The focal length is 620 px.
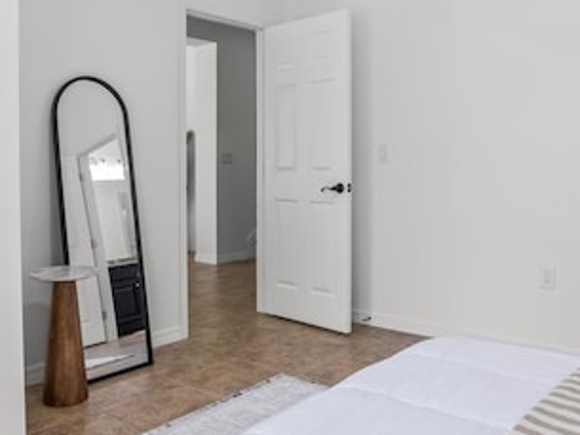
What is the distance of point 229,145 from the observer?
7.17 metres

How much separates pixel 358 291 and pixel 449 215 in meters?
0.89

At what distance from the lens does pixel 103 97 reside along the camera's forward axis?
3406mm

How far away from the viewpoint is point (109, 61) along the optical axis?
3.42 meters

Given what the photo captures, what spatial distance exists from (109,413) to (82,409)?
142 mm

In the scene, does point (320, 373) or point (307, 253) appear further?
point (307, 253)

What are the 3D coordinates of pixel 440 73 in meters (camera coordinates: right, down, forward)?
(0.95, -0.92, 3.88)

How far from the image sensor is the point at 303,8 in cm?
448

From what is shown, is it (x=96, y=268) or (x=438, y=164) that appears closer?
(x=96, y=268)

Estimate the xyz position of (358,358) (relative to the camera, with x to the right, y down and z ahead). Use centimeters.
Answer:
(39, 80, 364)

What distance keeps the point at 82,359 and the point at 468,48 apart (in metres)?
2.80

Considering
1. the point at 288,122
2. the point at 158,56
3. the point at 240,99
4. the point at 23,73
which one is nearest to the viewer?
the point at 23,73

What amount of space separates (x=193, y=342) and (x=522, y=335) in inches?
77.2

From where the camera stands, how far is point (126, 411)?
285cm

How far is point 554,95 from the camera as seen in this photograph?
3.46 m

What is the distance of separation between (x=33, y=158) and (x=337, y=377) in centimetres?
196

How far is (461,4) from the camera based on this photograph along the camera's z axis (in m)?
3.75

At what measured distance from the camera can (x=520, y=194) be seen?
3.63m

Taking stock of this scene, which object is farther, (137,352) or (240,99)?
(240,99)

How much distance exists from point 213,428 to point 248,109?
16.1ft

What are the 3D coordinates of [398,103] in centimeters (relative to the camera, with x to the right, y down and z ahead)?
(72, -77, 408)

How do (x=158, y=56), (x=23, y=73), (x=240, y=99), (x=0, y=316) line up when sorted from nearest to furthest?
1. (x=0, y=316)
2. (x=23, y=73)
3. (x=158, y=56)
4. (x=240, y=99)

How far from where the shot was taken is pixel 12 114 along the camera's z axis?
2.09m
